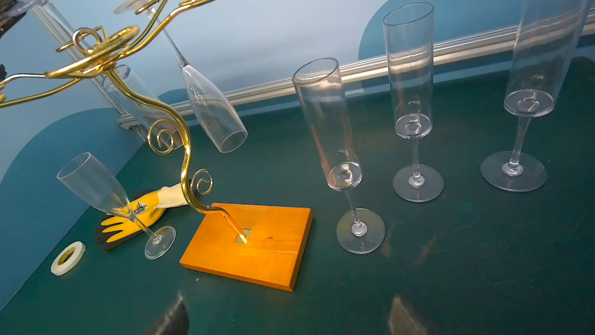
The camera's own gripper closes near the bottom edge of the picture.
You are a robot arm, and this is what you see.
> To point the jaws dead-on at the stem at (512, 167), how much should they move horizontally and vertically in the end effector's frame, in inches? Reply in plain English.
Aligning the claw with the stem at (512, 167) in the tool frame takes 12.6 inches to the right and 3.1 inches down.
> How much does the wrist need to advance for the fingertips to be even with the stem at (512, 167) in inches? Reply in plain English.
To be level with the stem at (512, 167), the gripper must still advance 10.5 inches.
